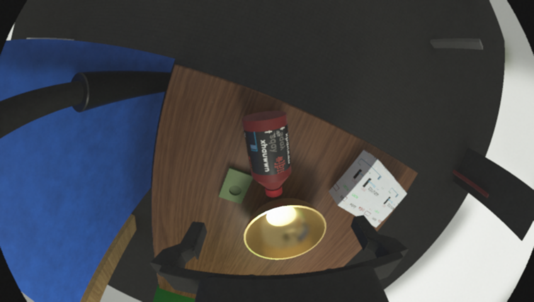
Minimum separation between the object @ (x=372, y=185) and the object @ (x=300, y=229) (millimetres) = 37
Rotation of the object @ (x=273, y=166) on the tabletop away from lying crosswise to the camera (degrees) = 83
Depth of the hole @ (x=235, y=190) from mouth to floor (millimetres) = 6
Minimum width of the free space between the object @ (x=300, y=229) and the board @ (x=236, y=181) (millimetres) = 34
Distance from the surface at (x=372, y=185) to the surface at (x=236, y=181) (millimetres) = 273
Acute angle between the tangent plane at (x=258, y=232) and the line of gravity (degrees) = 39
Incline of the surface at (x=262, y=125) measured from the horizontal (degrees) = 10
